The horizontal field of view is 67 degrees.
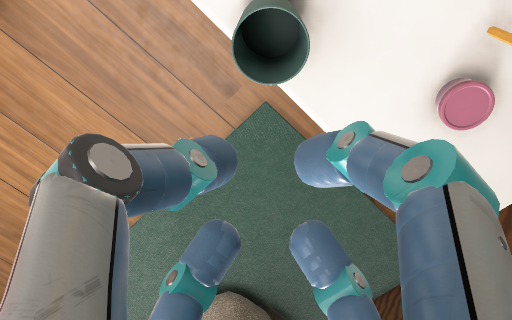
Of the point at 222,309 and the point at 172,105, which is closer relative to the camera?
the point at 172,105

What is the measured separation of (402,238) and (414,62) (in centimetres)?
55.3

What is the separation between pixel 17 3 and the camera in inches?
47.72

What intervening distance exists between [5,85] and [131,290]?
3.482ft

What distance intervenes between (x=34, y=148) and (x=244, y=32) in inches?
50.10

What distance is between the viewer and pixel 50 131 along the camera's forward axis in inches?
56.72

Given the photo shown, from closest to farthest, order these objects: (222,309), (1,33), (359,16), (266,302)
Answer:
(359,16), (1,33), (222,309), (266,302)

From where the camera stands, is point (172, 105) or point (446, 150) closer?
point (446, 150)

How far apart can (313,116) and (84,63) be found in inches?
39.58

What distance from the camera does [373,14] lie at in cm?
52.2

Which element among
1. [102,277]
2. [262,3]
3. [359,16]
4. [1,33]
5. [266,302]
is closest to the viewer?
[102,277]

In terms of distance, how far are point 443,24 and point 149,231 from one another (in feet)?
4.70

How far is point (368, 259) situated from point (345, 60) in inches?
53.11

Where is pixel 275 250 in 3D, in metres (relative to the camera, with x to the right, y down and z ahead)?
(0.086, 0.400, 1.699)

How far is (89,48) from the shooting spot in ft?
4.19

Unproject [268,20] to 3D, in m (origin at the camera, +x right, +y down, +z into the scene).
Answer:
(0.017, -0.189, 0.521)

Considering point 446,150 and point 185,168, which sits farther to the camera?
point 185,168

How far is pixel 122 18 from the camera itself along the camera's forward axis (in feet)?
4.02

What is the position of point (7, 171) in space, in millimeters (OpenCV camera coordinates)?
(-993, 46, 1538)

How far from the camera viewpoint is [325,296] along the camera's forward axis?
121mm

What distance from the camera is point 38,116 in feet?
4.63

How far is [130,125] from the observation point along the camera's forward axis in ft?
4.66

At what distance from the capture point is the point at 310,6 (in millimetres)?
519
